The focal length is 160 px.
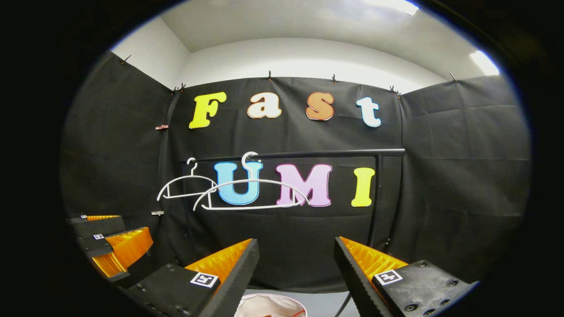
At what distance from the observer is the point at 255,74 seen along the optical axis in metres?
1.188

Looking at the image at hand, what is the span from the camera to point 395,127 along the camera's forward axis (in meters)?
1.032

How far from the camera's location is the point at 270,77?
44.59 inches

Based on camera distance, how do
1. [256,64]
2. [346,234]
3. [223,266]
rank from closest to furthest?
[223,266] → [346,234] → [256,64]

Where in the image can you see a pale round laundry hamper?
(270,316)

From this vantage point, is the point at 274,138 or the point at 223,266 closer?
the point at 223,266

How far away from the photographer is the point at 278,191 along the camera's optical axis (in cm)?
99.0

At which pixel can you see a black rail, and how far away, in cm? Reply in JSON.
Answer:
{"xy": [298, 154], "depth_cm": 42.0}

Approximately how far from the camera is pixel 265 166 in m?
1.017

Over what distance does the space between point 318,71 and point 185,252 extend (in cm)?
208.2

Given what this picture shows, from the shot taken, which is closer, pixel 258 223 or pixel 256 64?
pixel 258 223

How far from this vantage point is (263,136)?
106.0 centimetres

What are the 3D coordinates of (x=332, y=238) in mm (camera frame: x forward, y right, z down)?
(953, 351, 637)

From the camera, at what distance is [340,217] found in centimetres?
96.7

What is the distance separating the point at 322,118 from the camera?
42.49 inches

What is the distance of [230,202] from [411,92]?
5.714 feet

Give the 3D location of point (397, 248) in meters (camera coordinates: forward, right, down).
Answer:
(0.803, 0.885, 0.774)

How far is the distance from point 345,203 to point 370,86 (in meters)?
1.125

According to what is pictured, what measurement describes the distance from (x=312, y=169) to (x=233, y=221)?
666mm
